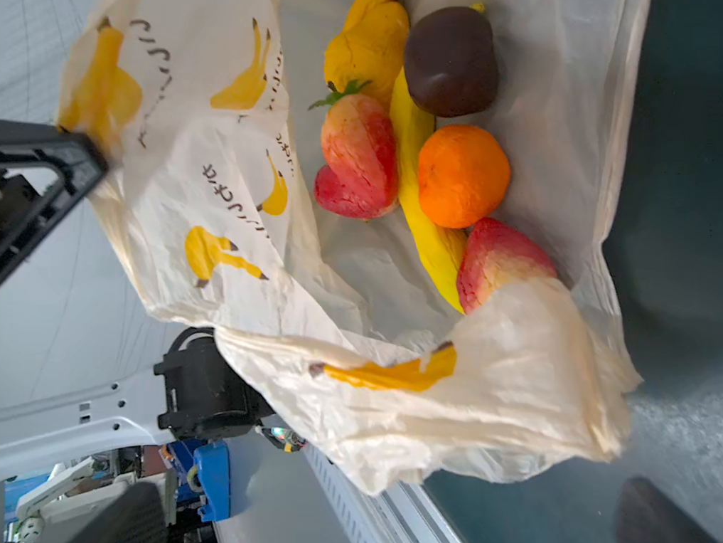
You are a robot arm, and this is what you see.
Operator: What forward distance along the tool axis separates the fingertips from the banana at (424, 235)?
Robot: Close to 20.7 cm.
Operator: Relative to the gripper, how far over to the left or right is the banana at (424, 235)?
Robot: That's 2.9 cm right.
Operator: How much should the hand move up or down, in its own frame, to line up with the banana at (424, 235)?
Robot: It's 4.9 cm down in the gripper's frame.
